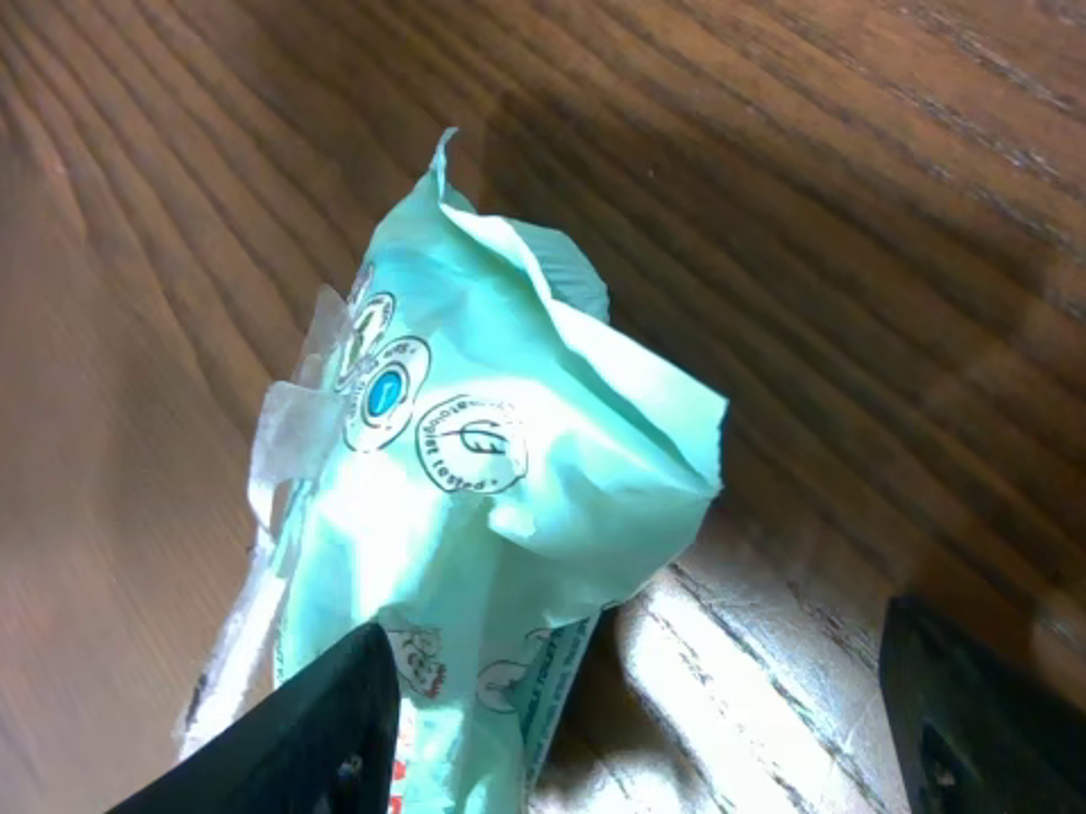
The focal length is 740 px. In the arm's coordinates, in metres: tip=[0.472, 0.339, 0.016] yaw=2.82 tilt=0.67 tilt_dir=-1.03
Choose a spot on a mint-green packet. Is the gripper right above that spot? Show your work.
Mint-green packet: pixel (484, 454)
Spot straight below the gripper: (687, 631)
Gap right in the image ≈ -0.009 m
Gap up in the image ≈ 0.028 m
Image right, in the arm's axes = (cos(yaw), sin(yaw)) = (cos(2.82), sin(2.82)) = (-0.949, 0.316)
Image up, in the arm's axes = (-sin(yaw), cos(yaw)) = (-0.316, -0.949)
Move = gap right * image right + gap up * image up = -0.009 * (-0.949, 0.316) + 0.028 * (-0.316, -0.949) = (0.000, -0.029) m
New position = tip + move = (0.472, 0.339) + (0.000, -0.029) = (0.472, 0.310) m
Length of the move = sqrt(0.000^2 + (-0.029)^2) = 0.029 m
Lined up (within 0.02 m)? 0.029 >= 0.02, so no
